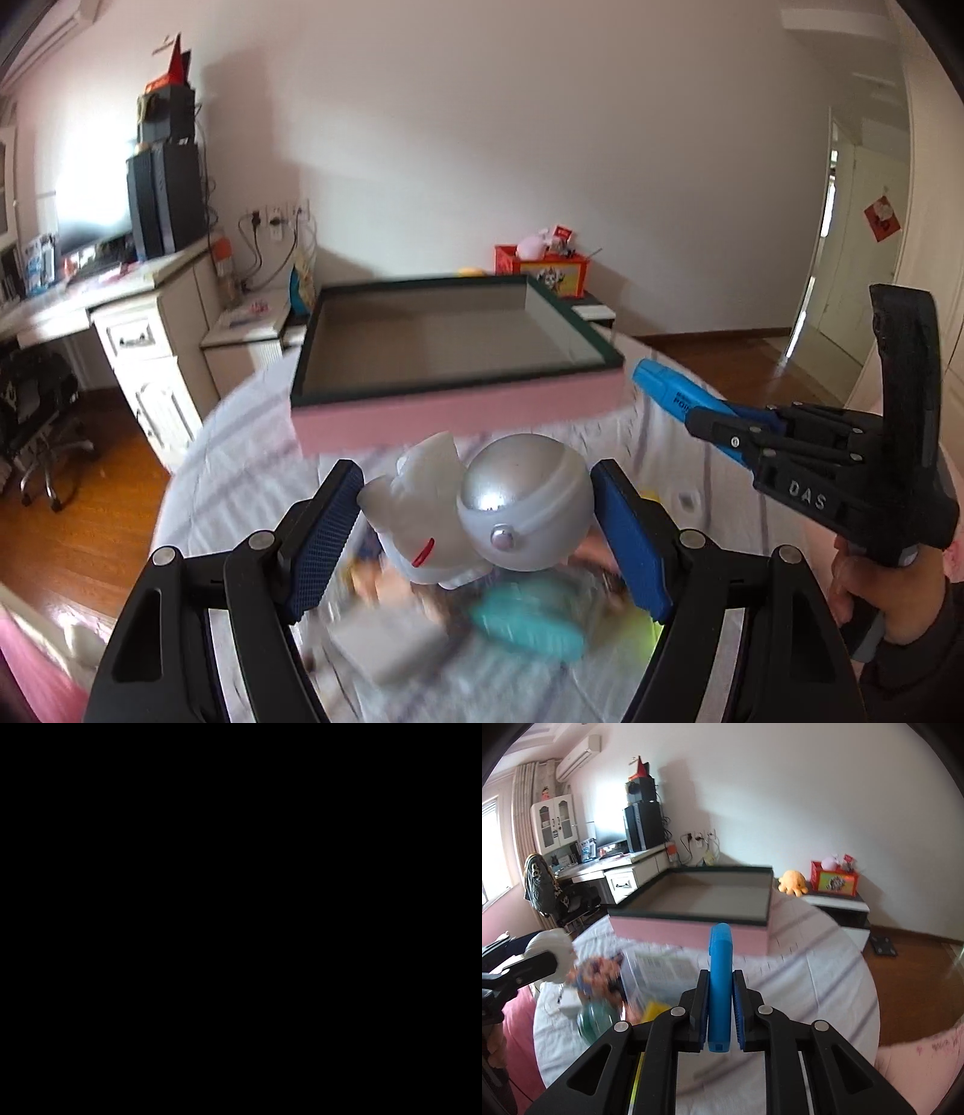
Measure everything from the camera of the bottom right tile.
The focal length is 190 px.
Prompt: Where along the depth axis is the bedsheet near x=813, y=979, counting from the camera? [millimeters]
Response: 202

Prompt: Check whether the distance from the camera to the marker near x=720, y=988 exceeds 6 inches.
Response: nope

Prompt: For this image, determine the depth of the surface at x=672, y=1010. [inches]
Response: 3.0

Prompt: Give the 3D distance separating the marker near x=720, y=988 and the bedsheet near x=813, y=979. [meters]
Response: 0.155

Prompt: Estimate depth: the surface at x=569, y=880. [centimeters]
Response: 134.5

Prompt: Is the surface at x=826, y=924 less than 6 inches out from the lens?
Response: nope

